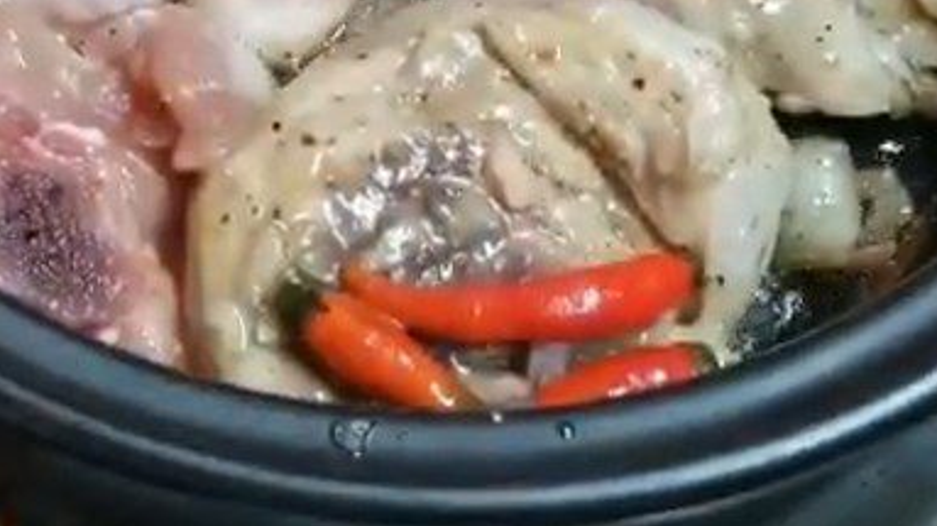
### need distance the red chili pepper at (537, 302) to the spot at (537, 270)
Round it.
About 0.01 m.

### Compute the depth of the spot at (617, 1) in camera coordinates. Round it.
About 0.59 m.

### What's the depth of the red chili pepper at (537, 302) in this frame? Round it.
About 0.56 m.

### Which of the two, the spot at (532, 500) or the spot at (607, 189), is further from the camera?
The spot at (607, 189).

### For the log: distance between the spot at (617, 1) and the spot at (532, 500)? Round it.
About 0.11 m.

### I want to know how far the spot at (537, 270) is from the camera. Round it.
About 0.57 m.

